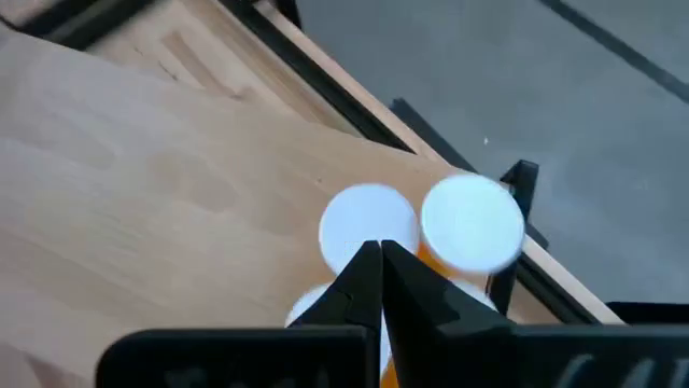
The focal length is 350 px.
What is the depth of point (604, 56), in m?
1.374
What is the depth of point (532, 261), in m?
0.340
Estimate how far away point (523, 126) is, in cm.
129.0
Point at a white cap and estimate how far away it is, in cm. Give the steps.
Pixel: (472, 220)
Opposite edges: (421, 224), (523, 224)
Size in pixels = 523 − 421 = 102 px
Physical size ≈ 4.4 cm
Depth = focal length × physical size / size in pixels = 350 × 4.4 / 102 = 15.1 cm
